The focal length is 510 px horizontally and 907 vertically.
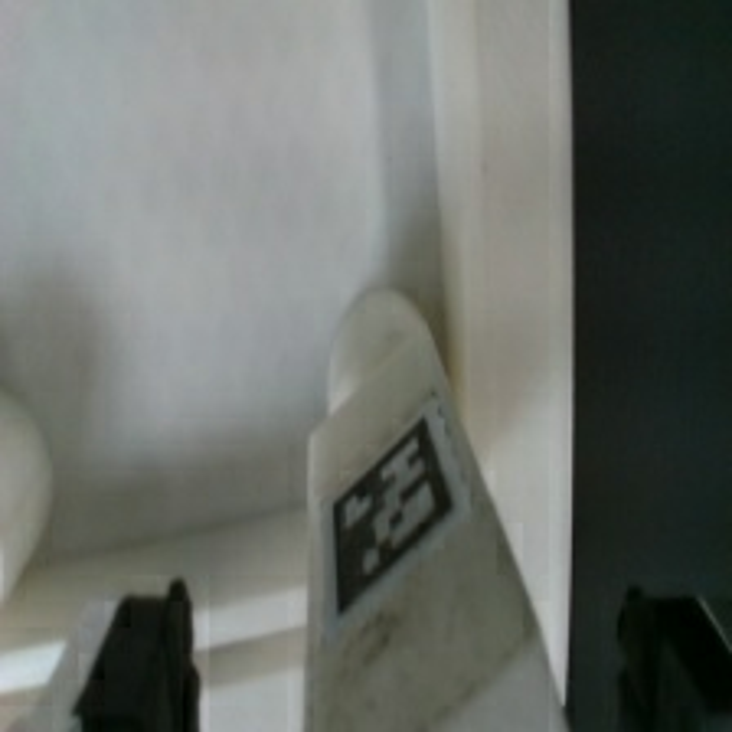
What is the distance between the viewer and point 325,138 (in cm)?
14.4

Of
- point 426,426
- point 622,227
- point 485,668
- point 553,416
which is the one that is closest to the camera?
point 485,668

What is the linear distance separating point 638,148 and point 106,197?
0.496 feet

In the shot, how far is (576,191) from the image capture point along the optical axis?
15.2 centimetres

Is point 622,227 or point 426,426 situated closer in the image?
point 426,426

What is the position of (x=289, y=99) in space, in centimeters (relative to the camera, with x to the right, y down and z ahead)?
(-2.3, -4.0, 14.1)

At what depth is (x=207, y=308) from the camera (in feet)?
0.492

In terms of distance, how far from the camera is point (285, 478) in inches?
6.32

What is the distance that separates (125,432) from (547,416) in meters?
0.121

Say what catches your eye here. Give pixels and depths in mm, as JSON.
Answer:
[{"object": "leg", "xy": [419, 524], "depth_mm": 85}]

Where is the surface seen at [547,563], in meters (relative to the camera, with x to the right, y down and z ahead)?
(0.048, 0.031, 0.142)

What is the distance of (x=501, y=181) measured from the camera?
0.123 m

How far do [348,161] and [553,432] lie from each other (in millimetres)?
69

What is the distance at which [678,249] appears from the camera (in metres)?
0.157

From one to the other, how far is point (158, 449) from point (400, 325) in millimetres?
77

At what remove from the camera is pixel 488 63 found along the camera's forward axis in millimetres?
118

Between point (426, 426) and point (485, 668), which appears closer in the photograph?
point (485, 668)

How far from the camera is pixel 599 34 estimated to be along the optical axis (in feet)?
0.474
